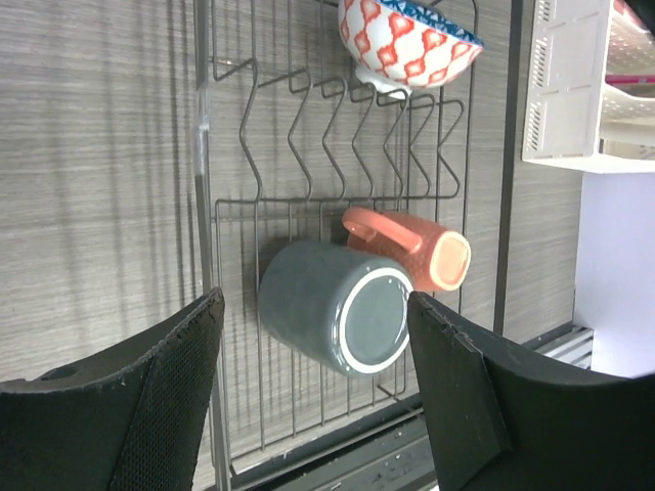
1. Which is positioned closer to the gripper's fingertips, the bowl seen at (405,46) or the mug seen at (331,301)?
The mug.
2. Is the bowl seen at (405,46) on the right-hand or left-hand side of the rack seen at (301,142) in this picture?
Right.
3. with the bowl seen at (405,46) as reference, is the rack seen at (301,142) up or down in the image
Down.
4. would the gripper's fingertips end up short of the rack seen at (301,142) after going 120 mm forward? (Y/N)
Y.
